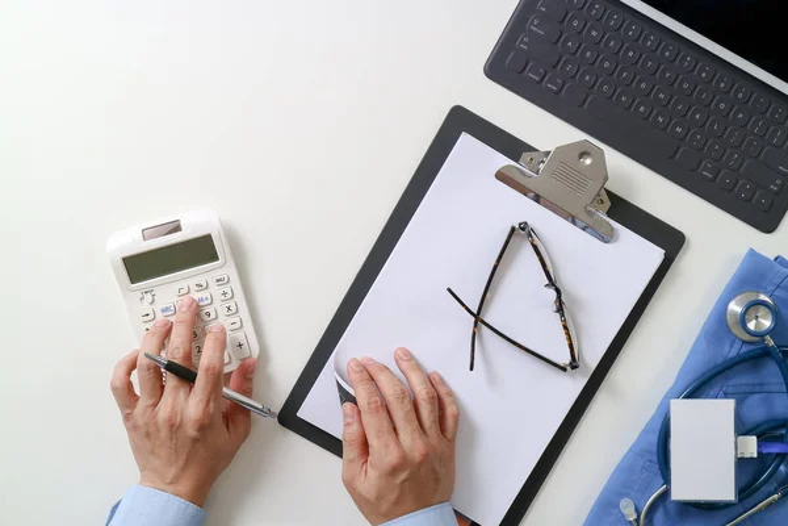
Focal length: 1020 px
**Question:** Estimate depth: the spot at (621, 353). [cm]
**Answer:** 94.8 centimetres.

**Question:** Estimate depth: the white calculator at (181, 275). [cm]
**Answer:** 90.6 centimetres.

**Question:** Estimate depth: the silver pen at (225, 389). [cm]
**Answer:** 90.2 centimetres.

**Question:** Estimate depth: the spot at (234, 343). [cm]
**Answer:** 92.0 centimetres.

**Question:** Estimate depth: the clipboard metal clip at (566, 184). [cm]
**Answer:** 91.3 centimetres.

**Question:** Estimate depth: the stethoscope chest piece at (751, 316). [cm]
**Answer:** 92.4 centimetres.

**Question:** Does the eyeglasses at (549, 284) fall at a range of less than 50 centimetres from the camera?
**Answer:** No.

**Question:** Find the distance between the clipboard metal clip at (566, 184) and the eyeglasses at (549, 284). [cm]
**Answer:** 9.1 centimetres.

